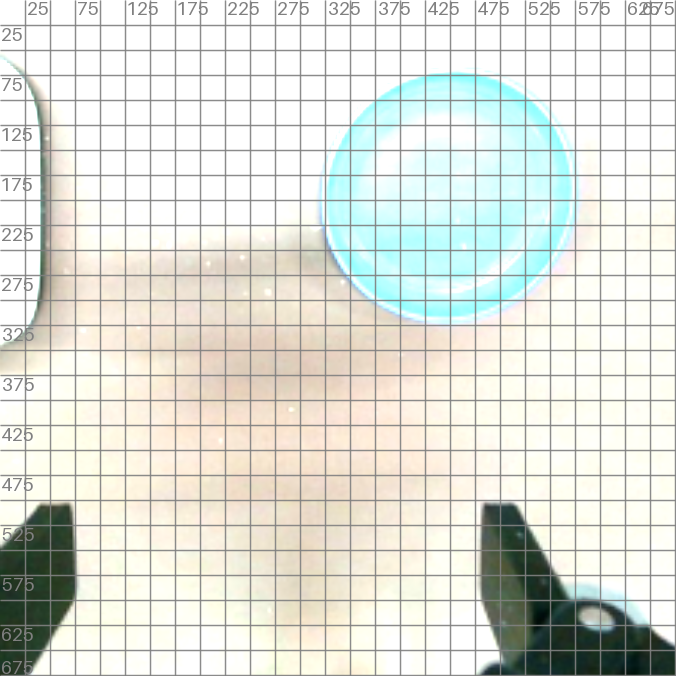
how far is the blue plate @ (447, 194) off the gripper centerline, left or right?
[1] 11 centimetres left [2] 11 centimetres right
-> 2
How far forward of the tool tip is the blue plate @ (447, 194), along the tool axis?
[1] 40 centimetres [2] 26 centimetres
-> 1
